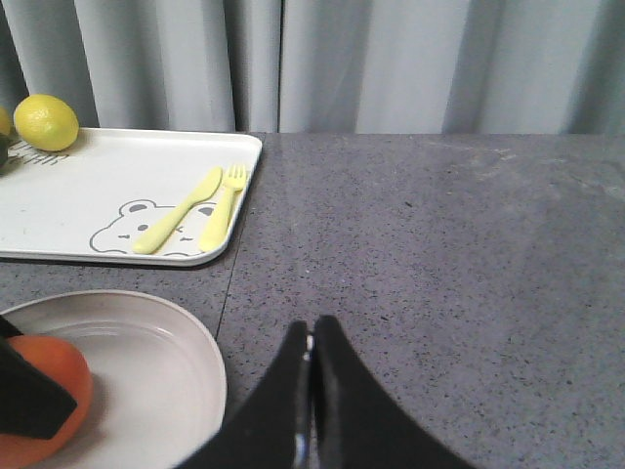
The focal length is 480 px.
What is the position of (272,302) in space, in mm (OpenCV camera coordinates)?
(-29, 62, 379)

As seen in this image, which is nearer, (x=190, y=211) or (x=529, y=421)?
(x=529, y=421)

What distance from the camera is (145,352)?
1.096 ft

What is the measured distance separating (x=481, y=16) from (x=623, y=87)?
23.3cm

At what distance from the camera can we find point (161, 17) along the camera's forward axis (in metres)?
0.602

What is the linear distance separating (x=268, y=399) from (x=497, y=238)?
0.419 meters

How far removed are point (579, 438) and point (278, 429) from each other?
28.5 centimetres

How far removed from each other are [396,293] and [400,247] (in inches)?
2.59

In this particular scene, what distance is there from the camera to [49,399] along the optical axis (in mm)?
240

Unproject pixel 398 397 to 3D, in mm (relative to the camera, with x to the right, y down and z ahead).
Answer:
(57, 110, 306)

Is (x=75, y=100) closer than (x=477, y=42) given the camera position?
No

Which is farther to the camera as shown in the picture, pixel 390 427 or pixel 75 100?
pixel 75 100

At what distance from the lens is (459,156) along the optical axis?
608mm

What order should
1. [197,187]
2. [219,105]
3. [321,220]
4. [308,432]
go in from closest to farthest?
[308,432] → [321,220] → [197,187] → [219,105]

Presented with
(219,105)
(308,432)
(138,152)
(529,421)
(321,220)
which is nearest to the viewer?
(308,432)

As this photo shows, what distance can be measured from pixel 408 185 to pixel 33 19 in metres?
0.516

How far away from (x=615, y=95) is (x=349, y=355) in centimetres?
73.8

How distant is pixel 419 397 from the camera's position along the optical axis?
307 millimetres

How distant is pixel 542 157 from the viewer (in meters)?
0.607

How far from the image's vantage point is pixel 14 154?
586 mm

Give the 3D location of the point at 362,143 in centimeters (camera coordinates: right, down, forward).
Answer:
(7.1, -10.7, 64.1)

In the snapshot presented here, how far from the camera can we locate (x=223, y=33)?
612 mm

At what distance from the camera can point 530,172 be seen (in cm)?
57.3
